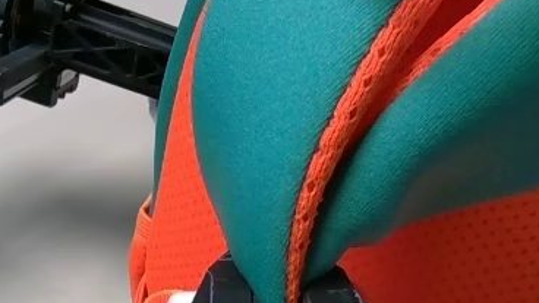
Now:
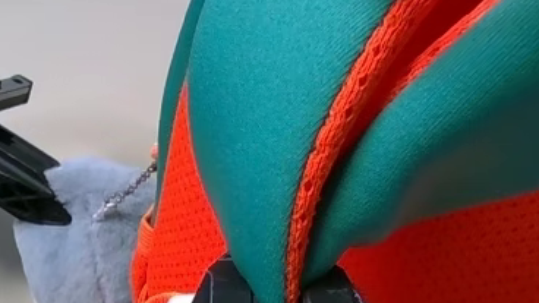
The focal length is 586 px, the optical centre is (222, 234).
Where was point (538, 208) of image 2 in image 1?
[532, 204]
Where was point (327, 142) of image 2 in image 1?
[331, 143]
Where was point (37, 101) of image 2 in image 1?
hidden
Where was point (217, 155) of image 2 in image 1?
[214, 154]
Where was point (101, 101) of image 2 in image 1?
[92, 98]
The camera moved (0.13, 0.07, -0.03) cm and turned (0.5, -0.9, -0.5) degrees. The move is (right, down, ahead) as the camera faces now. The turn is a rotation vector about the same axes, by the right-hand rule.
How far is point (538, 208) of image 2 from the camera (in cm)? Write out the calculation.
Match in image 1: (532, 204)
Lens distortion: small
Corrected for the turn = (532, 204) rotated by (-0.5, 0.9, 0.5) degrees = (544, 212)
Shift in x = 544 - 538 = 6 px, too small to triangulate
Depth ~ 14.0 cm
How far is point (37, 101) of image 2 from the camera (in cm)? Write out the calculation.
Match in image 1: hidden, so can't triangulate
Depth ~ 50.3 cm
